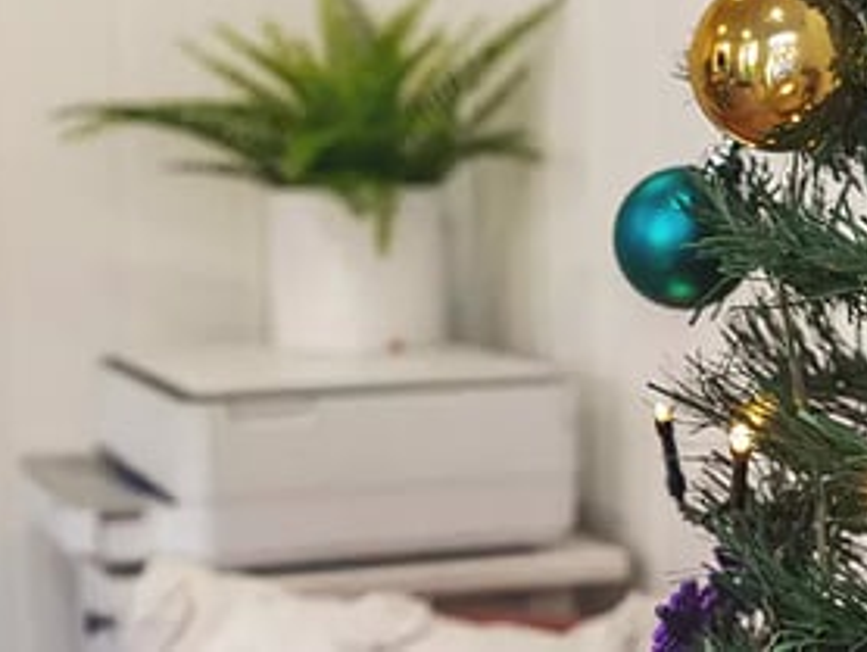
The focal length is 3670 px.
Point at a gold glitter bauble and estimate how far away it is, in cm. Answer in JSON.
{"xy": [781, 57], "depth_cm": 143.6}
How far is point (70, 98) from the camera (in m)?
2.862
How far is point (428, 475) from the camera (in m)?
2.536
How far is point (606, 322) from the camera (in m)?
2.627
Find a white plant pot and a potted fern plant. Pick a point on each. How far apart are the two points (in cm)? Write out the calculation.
White plant pot: pixel (353, 276), depth: about 271.3 cm
Potted fern plant: pixel (350, 157), depth: about 269.0 cm
Gap in the image plane: about 8.7 cm
Depth gap = 271.3 - 269.0 = 2.3 cm
Straight-line distance = sqrt(gap in the image plane^2 + depth gap^2) = sqrt(8.7^2 + 2.3^2) = 9.0 cm
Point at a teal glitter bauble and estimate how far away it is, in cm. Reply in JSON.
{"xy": [668, 241], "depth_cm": 153.4}
